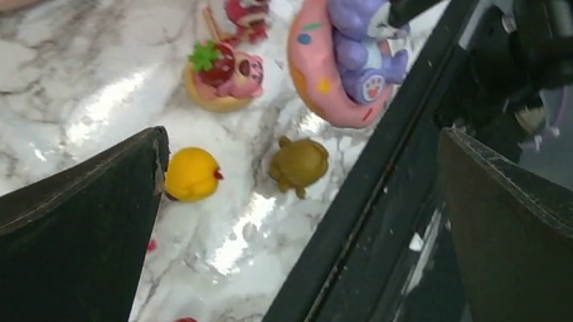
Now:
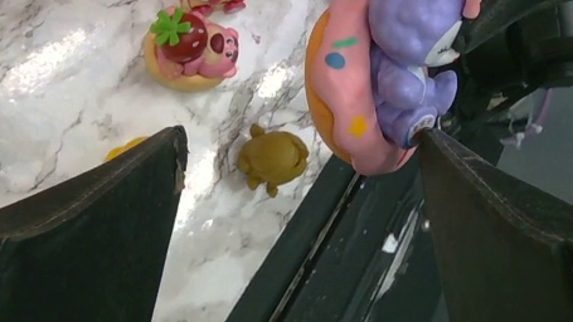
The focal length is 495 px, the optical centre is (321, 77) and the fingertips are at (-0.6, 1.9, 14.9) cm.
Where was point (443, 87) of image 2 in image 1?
[397, 60]
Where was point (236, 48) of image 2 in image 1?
[261, 71]
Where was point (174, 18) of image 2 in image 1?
[207, 48]
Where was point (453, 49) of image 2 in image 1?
[391, 25]
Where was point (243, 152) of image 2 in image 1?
[274, 161]
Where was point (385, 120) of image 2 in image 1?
[348, 83]
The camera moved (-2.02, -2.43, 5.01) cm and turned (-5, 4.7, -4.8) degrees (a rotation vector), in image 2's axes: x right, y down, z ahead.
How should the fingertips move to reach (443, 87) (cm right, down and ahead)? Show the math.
In image 1: (397, 60)
Lens distortion: small
Corrected for the turn = (397, 60) rotated by (5, -4.7, 4.8) degrees = (359, 22)
Disparity in x = 359 - 443 = -84 px
Pixels from centre = 359 - 321 = 38 px
Depth = (focal length · move right - pixels from centre · move ahead) / disparity = (495 · (-2.02) - 38 · 5.01) / (-84) = (-999.9 - 190.38) / (-84) = -1190.28 / (-84) = 14.2 cm
Right of the camera = (x - centre x) · depth / focal length = (443 - 321) · 14.2 / 495 = 3.5 cm
Down from the camera = (y - centre y) · depth / focal length = (87 - 77) · 14.2 / 495 = 0.3 cm
Offset = (right, down, depth) - fingertips = (3.5, 0.3, 14.2) - (-0.6, 1.9, 14.9) = (4.1, -1.6, -0.7) cm
Is that point where the fingertips would close? maybe
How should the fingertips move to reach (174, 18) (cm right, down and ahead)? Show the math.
In image 1: (207, 48)
Lens distortion: small
Corrected for the turn = (207, 48) rotated by (5, -4.7, 4.8) degrees = (167, -8)
Disparity in y = -8 - 18 = -26 px
Pixels from centre = -8 - 77 = -85 px
Depth = (focal length · move down - pixels from centre · move ahead) / disparity = (495 · (-2.43) - (-85) · 5.01) / (-26) = (-1202.85 - (-425.85)) / (-26) = -777 / (-26) = 29.9 cm
Right of the camera = (x - centre x) · depth / focal length = (174 - 321) · 29.9 / 495 = -8.9 cm
Down from the camera = (y - centre y) · depth / focal length = (18 - 77) · 29.9 / 495 = -3.6 cm
Offset = (right, down, depth) - fingertips = (-8.9, -3.6, 29.9) - (-0.6, 1.9, 14.9) = (-8.3, -5.5, 15.0) cm
Is that point where the fingertips would close? no
